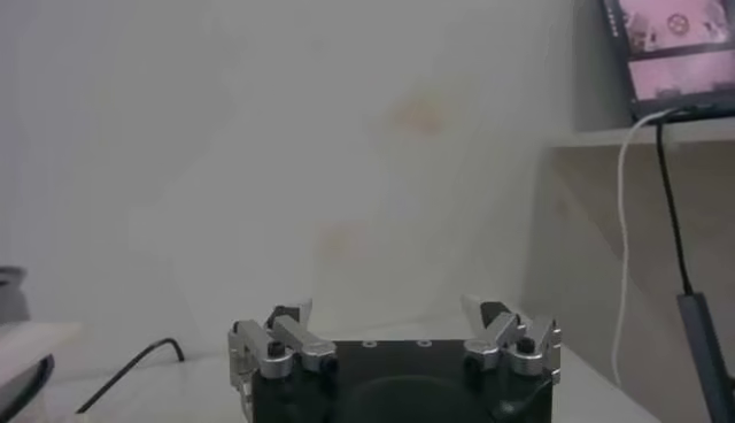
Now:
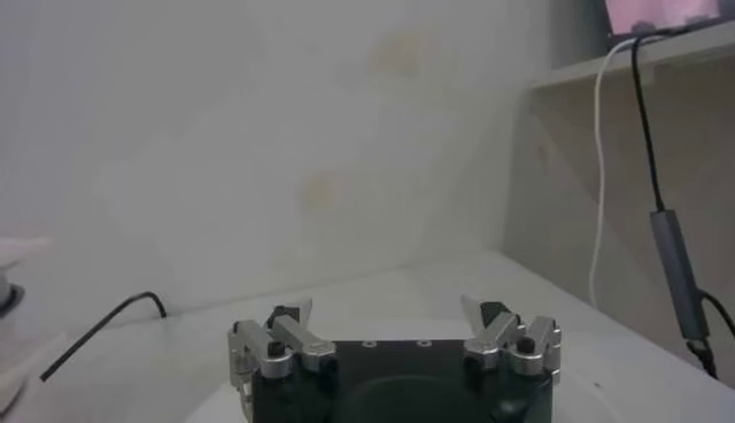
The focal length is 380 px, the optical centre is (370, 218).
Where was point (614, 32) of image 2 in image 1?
[639, 98]
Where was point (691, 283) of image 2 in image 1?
[722, 371]
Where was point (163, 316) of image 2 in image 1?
[181, 360]
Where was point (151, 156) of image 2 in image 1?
[180, 205]
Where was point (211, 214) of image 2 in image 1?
[234, 262]
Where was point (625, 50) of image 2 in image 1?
[650, 124]
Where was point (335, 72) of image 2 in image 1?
[360, 130]
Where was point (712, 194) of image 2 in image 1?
out of view
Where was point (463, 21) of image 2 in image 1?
[487, 83]
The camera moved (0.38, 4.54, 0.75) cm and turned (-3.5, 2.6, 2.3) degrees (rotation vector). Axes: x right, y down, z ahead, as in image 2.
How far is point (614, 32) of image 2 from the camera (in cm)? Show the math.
In image 1: (639, 98)
Lens distortion: small
With the camera's turn undone = (639, 98) rotated by (3.5, -2.6, -2.3) degrees = (614, 66)
Shift in y = 66 - 32 = 34 px
Pixels from centre = 66 - 218 = -152 px
Depth = (focal length * move down - pixels from centre * move ahead) / shift = (380 * 4.54 - (-152) * 0.75) / 34 = (1725.2 - (-114)) / 34 = 1839.2 / 34 = 54.1 cm
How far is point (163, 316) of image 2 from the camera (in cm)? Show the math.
In image 1: (181, 360)
Lens distortion: small
With the camera's turn undone = (181, 360) rotated by (3.5, -2.6, -2.3) degrees = (169, 345)
Shift in y = 345 - 316 = 29 px
Pixels from centre = 345 - 218 = 127 px
Depth = (focal length * move down - pixels from centre * move ahead) / shift = (380 * 4.54 - 127 * 0.75) / 29 = (1725.2 - 95.25) / 29 = 1629.95 / 29 = 56.2 cm
